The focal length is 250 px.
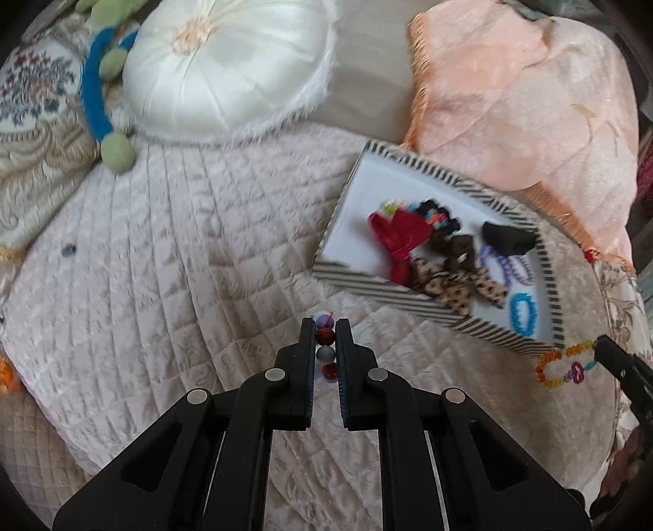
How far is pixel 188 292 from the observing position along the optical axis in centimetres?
20.4

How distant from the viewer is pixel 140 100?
0.258m

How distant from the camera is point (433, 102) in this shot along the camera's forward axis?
32.3 cm

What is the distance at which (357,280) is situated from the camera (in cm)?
21.3

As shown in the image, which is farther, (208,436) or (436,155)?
(436,155)

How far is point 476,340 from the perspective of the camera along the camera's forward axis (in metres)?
0.224

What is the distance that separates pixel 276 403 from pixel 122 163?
1.320ft

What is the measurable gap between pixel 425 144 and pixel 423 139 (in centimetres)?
1.1

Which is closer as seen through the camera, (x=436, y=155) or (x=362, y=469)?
(x=362, y=469)

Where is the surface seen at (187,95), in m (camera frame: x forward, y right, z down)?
(0.256, -0.192, -0.244)

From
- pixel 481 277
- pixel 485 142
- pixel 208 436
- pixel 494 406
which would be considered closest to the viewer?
pixel 208 436

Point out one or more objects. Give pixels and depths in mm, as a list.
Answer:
- quilt [163, 266]: 214 mm
- round cushion [228, 61]: 242 mm

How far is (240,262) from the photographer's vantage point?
231mm

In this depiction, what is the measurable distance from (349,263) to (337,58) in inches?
15.17

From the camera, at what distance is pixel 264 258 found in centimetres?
23.9

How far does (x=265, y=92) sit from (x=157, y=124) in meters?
0.184

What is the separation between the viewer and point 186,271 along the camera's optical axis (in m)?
0.215

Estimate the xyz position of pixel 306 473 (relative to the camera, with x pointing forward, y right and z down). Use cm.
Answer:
(14.1, -1.3, 15.2)
